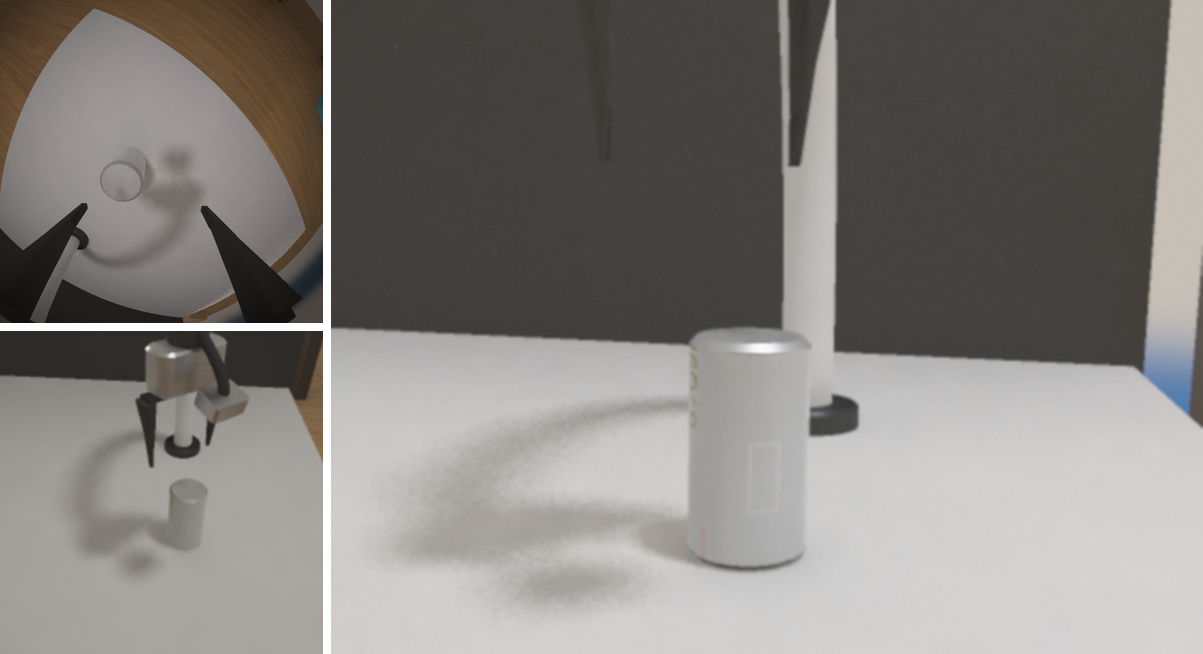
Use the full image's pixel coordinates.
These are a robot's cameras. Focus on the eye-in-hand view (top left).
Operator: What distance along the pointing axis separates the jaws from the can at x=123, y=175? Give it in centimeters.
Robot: 9.1 cm more.
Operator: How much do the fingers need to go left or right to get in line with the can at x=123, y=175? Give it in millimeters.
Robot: Just about 31 mm left.
